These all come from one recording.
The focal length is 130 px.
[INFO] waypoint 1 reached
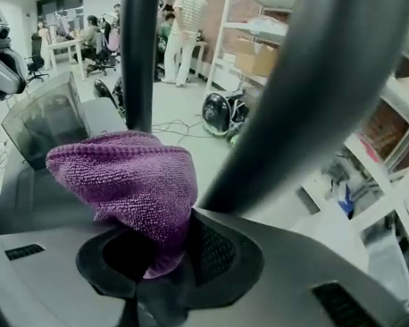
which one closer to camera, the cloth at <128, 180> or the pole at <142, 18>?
The cloth is closest.
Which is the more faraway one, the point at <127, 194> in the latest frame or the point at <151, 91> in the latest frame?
The more distant is the point at <151, 91> in the latest frame.
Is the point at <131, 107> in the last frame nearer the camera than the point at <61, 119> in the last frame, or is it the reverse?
The point at <61, 119> in the last frame is nearer.
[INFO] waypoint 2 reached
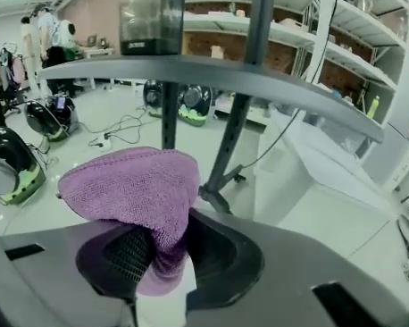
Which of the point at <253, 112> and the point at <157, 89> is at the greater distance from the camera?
The farther one is the point at <253, 112>.
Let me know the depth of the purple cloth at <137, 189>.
I'd estimate 7.4 centimeters.
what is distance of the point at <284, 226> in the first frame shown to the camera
That's 87.9 centimeters.
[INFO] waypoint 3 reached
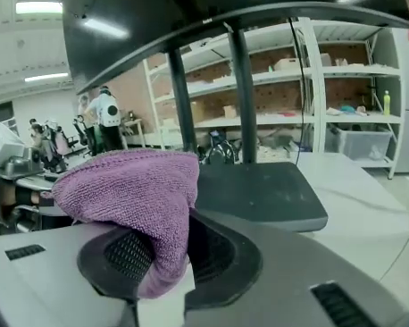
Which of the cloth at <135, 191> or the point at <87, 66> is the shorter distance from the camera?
The cloth at <135, 191>, by the look of it.
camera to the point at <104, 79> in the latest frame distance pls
The depth is 33.0 centimeters.
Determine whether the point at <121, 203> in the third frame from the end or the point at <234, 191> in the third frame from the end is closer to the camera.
It looks like the point at <121, 203> in the third frame from the end is nearer.
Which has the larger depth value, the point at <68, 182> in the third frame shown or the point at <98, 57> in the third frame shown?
I think the point at <98, 57> in the third frame shown.
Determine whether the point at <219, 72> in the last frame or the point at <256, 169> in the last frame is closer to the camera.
The point at <256, 169> in the last frame is in front.
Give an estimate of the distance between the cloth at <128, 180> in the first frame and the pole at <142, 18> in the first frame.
roughly 17.7 centimeters
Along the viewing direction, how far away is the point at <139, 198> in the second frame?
It's 7.3 centimeters away.
